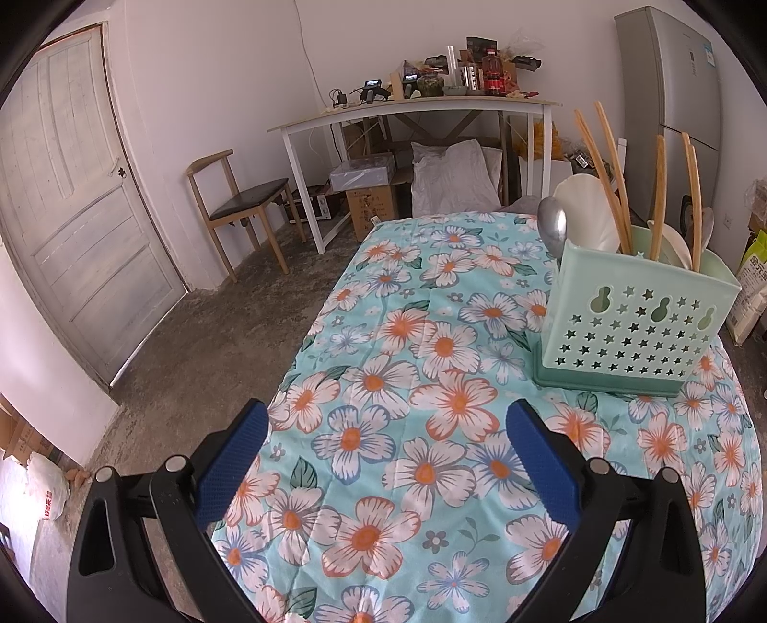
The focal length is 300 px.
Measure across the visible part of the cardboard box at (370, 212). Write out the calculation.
Real span: about 24.3 cm
Edge pixels: (351, 217), (397, 206)
Span in pixels = sqrt((397 - 351)^2 + (217 - 206)^2) = 47 px
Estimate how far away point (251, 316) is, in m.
1.243
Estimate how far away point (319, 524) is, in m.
0.183
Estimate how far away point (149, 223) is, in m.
1.185
